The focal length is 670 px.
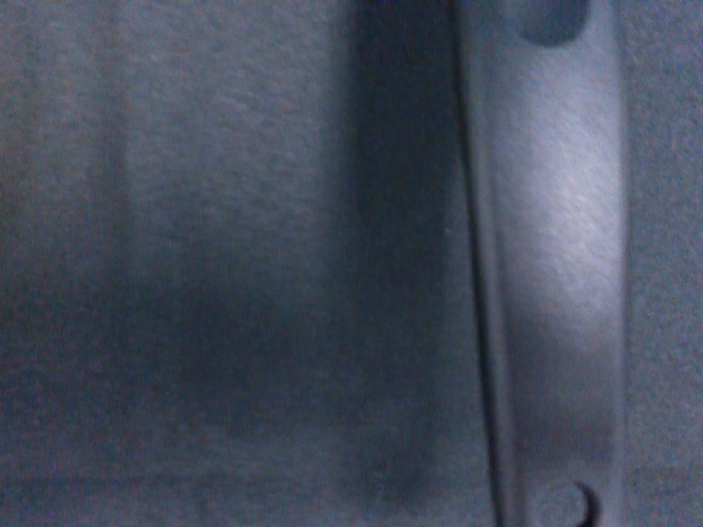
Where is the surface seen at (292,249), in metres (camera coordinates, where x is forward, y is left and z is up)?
(0.176, 0.016, 0.004)

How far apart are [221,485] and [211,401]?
0.022 m

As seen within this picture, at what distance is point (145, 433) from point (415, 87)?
11.5 centimetres

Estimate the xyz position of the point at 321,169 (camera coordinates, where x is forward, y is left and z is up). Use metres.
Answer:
(0.175, 0.008, 0.025)

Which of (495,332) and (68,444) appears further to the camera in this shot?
(68,444)

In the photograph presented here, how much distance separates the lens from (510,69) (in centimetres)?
12.4

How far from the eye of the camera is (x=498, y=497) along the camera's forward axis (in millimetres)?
122

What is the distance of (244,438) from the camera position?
0.576 feet

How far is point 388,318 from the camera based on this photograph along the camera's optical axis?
0.175 meters

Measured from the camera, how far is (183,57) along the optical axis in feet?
0.577

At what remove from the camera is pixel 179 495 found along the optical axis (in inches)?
6.92

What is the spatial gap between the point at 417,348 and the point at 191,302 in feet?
0.199

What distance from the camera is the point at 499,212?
0.121m

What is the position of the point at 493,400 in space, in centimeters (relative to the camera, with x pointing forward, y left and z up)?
(12.2, -2.6, -2.5)

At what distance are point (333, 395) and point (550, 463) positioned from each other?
0.069 m

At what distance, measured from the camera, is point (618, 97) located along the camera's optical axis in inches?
4.93

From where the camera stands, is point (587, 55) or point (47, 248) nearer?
point (587, 55)

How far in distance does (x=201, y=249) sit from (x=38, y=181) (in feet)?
0.151

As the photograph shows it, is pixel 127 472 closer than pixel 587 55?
No

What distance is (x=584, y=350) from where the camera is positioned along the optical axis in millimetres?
120

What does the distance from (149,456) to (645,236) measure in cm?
14.1
